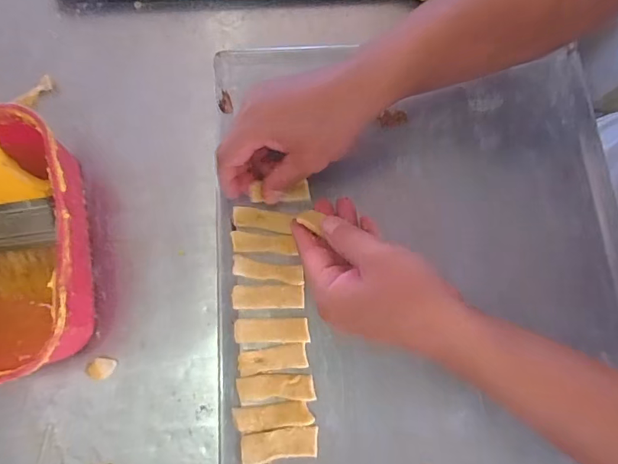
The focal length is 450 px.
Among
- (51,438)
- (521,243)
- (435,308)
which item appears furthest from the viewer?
(521,243)

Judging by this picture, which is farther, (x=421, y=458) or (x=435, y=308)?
(x=421, y=458)

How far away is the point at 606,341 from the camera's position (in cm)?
35.4

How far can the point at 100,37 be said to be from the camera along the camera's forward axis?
16.33 inches

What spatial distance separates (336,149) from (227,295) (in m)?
0.14

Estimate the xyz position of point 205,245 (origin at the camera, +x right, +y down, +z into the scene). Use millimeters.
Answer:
(-88, 11, 376)

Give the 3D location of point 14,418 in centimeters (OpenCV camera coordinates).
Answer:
(-22.6, 14.3, 34.1)

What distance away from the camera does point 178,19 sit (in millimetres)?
417

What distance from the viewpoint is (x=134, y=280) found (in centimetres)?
36.5

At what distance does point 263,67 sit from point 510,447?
14.40 inches

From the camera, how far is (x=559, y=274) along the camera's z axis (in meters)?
0.37

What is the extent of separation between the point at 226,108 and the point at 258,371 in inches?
8.88

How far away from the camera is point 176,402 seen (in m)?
0.35

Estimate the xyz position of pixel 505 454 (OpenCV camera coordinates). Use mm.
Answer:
(144, 162, 341)

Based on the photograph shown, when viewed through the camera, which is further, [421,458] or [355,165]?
[355,165]

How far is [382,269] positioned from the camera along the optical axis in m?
0.28

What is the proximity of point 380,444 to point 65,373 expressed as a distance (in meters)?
0.25

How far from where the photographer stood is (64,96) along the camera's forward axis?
0.40 metres

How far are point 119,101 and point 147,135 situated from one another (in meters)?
0.04

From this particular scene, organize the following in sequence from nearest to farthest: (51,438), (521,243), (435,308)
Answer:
(435,308) < (51,438) < (521,243)

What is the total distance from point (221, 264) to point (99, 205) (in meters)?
0.12

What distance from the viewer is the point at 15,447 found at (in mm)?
338
